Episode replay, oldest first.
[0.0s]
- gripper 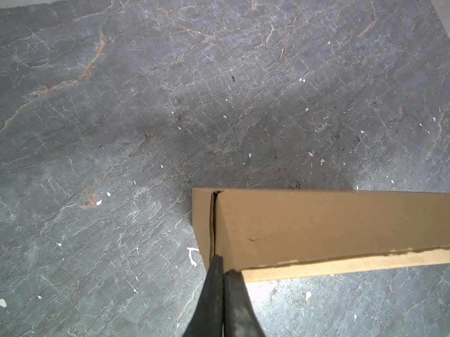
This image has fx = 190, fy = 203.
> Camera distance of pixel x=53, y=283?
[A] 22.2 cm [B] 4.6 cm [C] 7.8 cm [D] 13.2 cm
[A] 22.2 cm
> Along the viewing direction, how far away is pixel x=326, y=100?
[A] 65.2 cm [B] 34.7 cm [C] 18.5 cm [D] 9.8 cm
[B] 34.7 cm
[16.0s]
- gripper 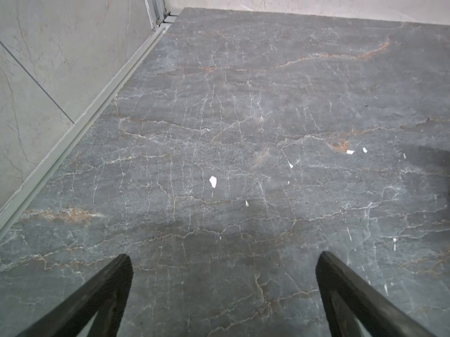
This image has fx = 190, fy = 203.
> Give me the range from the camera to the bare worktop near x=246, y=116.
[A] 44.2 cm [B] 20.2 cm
[B] 20.2 cm
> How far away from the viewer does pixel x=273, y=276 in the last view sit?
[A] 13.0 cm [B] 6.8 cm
[A] 13.0 cm
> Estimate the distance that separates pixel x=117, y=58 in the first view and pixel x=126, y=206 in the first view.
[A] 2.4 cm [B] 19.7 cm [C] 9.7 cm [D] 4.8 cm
[B] 19.7 cm
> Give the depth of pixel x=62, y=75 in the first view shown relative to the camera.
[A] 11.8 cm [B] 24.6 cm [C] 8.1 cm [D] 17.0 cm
[B] 24.6 cm
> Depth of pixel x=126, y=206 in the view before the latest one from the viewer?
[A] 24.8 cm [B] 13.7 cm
[A] 24.8 cm
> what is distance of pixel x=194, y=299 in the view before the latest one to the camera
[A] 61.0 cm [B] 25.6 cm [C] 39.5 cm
[B] 25.6 cm
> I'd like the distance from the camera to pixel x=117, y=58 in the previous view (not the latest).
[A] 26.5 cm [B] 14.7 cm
[A] 26.5 cm
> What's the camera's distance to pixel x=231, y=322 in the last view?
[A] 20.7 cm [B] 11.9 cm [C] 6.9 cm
[B] 11.9 cm
